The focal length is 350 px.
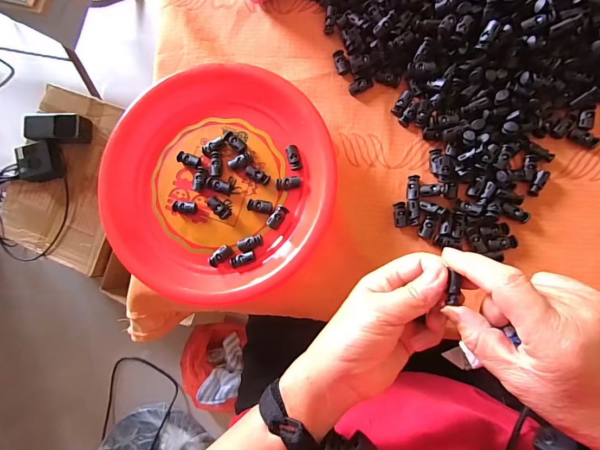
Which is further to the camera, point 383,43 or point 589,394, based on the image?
point 383,43

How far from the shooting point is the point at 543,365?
20.7cm

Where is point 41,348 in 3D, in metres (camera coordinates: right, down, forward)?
(-0.802, 0.382, 1.056)

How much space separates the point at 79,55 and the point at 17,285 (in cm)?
68.5

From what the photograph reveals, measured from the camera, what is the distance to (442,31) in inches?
14.17

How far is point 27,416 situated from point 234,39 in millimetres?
1251

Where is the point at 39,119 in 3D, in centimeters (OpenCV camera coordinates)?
(-56.7, -23.0, 73.8)

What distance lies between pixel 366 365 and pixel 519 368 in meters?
0.096

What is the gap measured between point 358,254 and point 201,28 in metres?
0.338

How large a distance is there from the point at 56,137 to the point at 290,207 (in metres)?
0.657

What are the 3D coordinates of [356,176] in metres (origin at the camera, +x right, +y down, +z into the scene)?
(0.062, -0.054, 0.391)

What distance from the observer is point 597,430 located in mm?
210

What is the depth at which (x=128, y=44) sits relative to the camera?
104.2cm

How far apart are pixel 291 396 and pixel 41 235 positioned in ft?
2.565

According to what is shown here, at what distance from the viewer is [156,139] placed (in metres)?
0.404

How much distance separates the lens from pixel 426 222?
1.227 ft

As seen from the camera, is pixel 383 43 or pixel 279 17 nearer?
pixel 383 43

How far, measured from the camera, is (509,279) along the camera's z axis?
218mm

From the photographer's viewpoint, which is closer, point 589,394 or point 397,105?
point 589,394

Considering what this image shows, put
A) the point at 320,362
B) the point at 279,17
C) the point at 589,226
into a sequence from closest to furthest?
the point at 320,362, the point at 589,226, the point at 279,17

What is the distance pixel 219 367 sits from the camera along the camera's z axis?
0.861 meters

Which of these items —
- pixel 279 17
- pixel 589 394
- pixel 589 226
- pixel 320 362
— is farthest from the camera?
pixel 279 17

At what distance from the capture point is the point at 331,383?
26.5 centimetres
